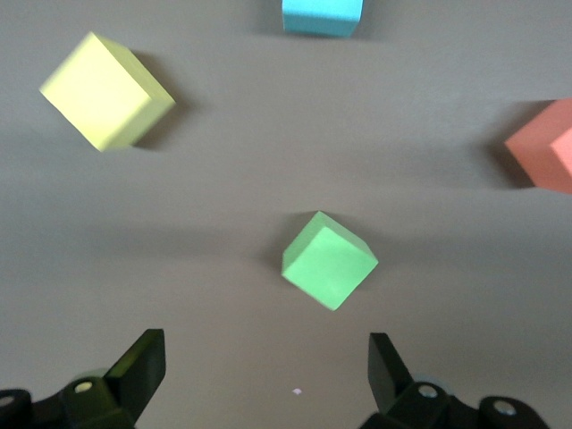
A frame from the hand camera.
For the orange block at (541, 147) and the cube at (104, 91), which is closer to the gripper's fingertips? The cube
Someone wants to drag the cube at (104, 91) to the light blue block at (334, 18). Do they drag it right or left in the picture? Right
fingertips past the light blue block at (334, 18) after moving the gripper 8 centimeters forward? No
Down or up in the image: which way moves the gripper away from the light blue block at (334, 18)? Down
